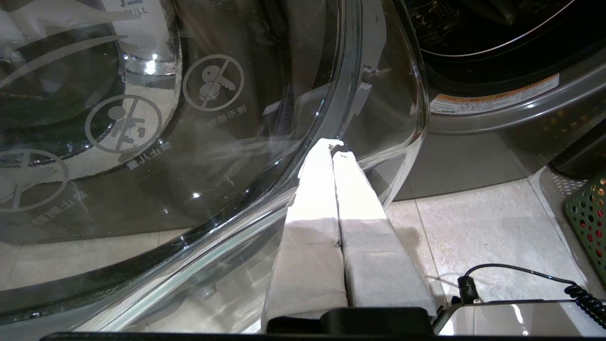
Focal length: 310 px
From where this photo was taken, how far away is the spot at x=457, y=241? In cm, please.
Approx. 78.8 cm
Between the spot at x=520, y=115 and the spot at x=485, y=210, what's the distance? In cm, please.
Approx. 32.6 cm
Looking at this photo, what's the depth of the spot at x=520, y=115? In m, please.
Approx. 0.597 m
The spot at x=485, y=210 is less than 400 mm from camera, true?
No
